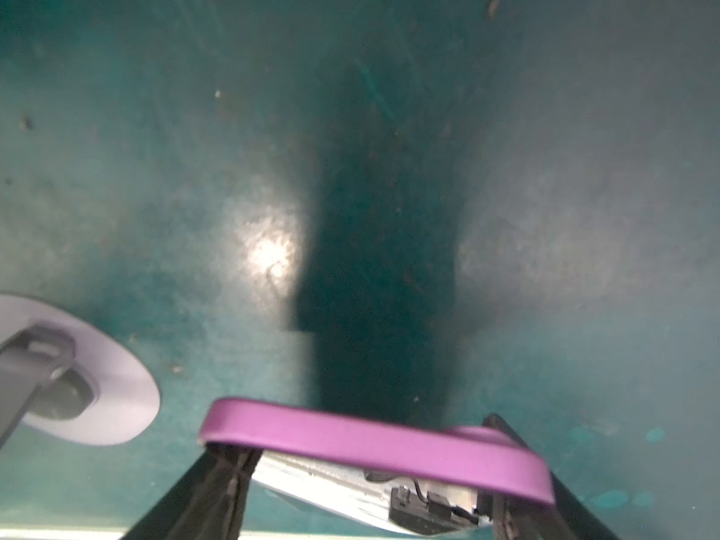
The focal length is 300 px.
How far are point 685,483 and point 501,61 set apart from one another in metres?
0.22

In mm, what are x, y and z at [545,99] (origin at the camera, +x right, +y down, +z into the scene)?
(46, -40, 73)

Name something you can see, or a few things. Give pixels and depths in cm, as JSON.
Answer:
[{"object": "purple phone", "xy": [378, 444], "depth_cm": 5.4}]

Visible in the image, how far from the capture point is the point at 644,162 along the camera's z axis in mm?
80

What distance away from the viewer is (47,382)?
0.383 ft

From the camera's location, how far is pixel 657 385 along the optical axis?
12.1 centimetres

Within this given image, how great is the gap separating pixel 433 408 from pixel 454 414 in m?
0.01

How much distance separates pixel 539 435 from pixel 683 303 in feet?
0.26

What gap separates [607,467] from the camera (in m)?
0.15

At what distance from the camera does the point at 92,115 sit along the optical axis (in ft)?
0.27

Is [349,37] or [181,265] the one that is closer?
[349,37]

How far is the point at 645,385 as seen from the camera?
122mm

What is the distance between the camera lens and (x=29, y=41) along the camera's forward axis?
74 mm

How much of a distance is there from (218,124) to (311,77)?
0.03m

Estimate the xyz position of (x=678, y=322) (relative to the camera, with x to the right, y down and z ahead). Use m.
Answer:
(0.114, 0.018, 0.106)

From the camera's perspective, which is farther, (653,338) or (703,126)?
(653,338)

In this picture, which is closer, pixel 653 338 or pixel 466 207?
pixel 466 207

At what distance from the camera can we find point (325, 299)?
4.22 inches
